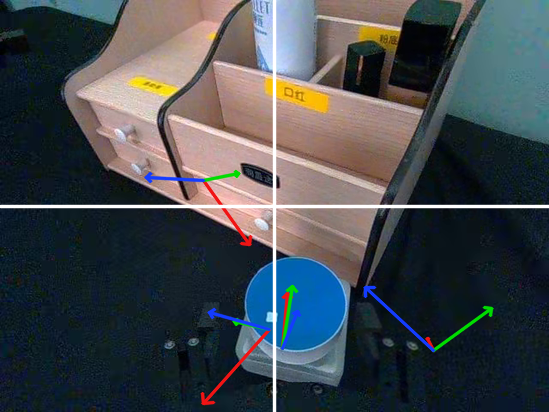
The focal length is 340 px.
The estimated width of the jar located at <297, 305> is 52 mm.
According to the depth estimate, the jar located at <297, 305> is 176 mm from the camera.
